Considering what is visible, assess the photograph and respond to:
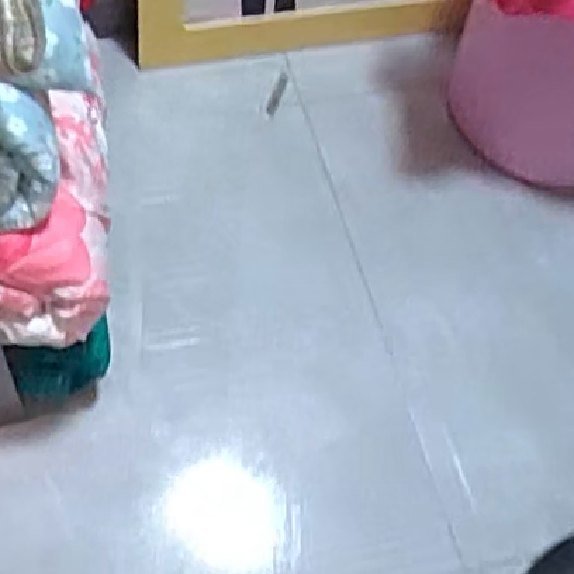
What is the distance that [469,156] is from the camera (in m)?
1.552

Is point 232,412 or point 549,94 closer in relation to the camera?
point 232,412

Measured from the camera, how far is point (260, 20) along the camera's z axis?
1.407 m

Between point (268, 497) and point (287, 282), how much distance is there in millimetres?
335

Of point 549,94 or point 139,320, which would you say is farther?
point 549,94

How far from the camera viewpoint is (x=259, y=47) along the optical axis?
4.752 feet

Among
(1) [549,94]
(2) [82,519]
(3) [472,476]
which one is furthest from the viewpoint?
(1) [549,94]

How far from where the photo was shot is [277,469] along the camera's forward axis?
1.183 meters

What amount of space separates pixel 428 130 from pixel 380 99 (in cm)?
10.3

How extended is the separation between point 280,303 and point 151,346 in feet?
0.696

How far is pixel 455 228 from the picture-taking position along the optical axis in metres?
1.393

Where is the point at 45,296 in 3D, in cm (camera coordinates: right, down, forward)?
(-25.7, 1.0, 86.0)

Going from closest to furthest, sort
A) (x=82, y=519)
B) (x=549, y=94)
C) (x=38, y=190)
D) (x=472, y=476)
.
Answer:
(x=38, y=190) → (x=82, y=519) → (x=472, y=476) → (x=549, y=94)

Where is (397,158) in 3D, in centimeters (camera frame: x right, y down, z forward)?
(19.3, -23.4, 154.6)

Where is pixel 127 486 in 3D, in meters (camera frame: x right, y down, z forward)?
(-0.221, 0.273, 1.132)

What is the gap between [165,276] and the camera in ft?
4.225

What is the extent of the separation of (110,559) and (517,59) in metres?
1.043

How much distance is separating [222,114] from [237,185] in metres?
0.135

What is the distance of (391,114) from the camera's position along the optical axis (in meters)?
1.529

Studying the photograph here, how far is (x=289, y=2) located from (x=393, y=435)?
73.4 cm

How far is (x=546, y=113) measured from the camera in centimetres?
149.7

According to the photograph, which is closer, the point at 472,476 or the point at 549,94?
the point at 472,476

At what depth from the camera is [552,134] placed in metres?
1.502
